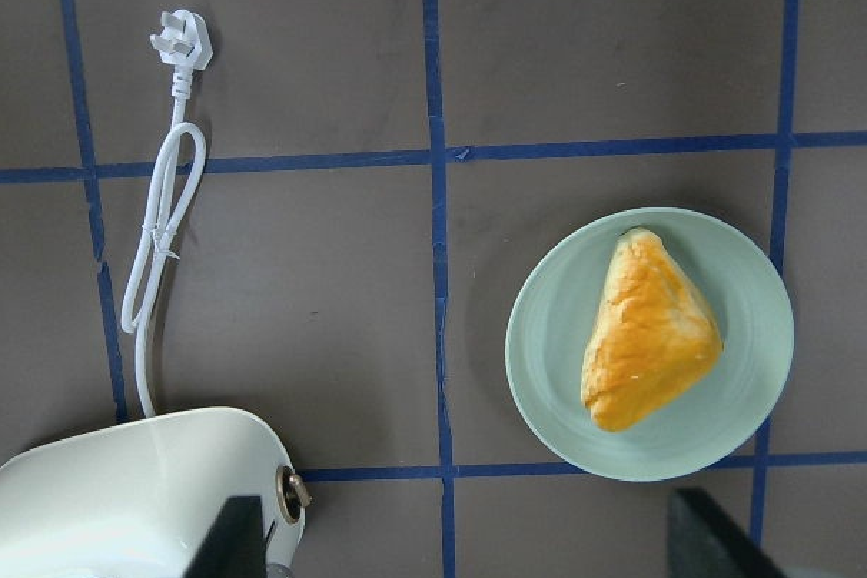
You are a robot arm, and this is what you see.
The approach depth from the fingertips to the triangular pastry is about 26.8 centimeters.
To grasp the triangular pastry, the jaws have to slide right.
